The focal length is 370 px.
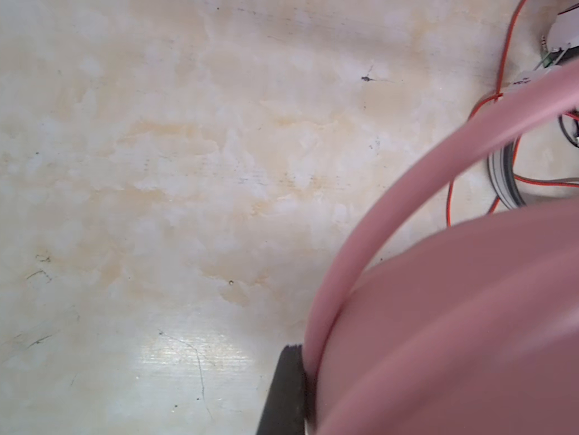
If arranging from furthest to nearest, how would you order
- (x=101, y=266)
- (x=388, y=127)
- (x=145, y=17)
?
(x=388, y=127) → (x=101, y=266) → (x=145, y=17)

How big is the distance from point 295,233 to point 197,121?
12.3 centimetres

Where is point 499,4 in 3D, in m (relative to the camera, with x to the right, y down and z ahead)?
(0.213, -0.201, 0.340)

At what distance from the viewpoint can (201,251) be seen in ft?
1.067

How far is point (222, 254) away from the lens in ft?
1.081

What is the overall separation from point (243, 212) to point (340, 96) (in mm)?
130

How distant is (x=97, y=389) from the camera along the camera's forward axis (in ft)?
1.079

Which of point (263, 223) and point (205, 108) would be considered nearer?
point (205, 108)

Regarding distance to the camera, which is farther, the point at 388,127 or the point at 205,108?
the point at 388,127

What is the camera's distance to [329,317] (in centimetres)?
8.4

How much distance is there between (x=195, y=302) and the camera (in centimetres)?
33.2

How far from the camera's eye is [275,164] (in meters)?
0.325

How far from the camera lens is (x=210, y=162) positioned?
31.4cm

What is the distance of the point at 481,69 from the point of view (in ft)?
1.141

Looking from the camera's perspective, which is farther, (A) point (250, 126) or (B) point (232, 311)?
(B) point (232, 311)

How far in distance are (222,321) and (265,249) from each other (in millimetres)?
67

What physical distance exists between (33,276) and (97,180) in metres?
0.081

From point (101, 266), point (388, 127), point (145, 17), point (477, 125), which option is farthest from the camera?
point (388, 127)

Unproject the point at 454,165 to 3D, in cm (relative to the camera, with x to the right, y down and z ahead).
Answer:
(2.9, -0.9, 6.4)

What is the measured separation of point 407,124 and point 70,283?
31.1 centimetres

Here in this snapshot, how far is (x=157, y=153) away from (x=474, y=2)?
1.074 feet

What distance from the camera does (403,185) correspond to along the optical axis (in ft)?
0.233

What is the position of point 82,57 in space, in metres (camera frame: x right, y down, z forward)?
(-0.158, -0.116, 0.282)
